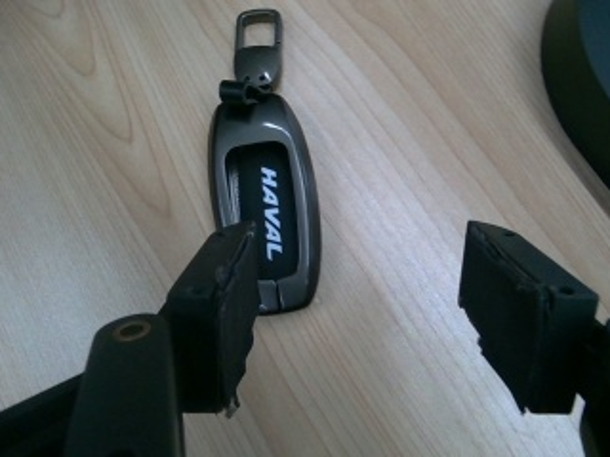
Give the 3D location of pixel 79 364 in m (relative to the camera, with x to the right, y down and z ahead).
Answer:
(-0.089, 0.054, 0.168)

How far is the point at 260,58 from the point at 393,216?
0.296 ft

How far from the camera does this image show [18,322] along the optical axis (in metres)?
0.172

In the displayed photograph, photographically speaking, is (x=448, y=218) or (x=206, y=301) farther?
(x=448, y=218)

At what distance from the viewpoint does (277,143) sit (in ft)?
0.540

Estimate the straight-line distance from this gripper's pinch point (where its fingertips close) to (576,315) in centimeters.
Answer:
5.6

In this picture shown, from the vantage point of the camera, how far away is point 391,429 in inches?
6.14

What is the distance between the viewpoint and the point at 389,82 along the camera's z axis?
186 mm

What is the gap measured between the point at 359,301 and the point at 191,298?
0.107 m

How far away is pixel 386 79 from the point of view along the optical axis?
0.613 feet

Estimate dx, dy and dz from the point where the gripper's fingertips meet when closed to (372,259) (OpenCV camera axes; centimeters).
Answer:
(1.4, 0.7, 5.8)

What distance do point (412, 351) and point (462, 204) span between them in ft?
0.211

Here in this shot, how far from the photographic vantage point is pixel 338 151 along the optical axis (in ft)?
0.592

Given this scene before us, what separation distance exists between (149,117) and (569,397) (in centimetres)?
18.4

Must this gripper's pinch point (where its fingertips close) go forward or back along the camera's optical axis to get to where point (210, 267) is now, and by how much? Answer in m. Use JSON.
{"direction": "back", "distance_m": 0.033}

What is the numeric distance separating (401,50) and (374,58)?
1.3 centimetres

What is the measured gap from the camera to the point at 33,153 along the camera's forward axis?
0.188m

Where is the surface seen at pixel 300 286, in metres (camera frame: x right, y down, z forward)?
(-0.002, 0.022, 0.155)

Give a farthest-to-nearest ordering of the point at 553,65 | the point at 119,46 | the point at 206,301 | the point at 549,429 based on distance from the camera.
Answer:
the point at 119,46
the point at 553,65
the point at 549,429
the point at 206,301

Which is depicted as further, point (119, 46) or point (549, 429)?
point (119, 46)

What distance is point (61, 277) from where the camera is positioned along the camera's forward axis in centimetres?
17.5

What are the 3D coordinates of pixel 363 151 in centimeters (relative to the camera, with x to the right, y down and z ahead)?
(2.6, -3.4, 18.0)

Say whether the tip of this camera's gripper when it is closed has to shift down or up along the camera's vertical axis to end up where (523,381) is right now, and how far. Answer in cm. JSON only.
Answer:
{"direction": "down", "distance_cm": 2.1}

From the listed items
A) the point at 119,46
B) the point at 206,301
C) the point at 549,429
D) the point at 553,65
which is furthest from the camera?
the point at 119,46

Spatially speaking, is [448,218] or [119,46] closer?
[448,218]

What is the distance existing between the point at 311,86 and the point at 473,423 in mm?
156

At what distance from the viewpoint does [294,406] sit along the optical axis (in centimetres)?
16.0
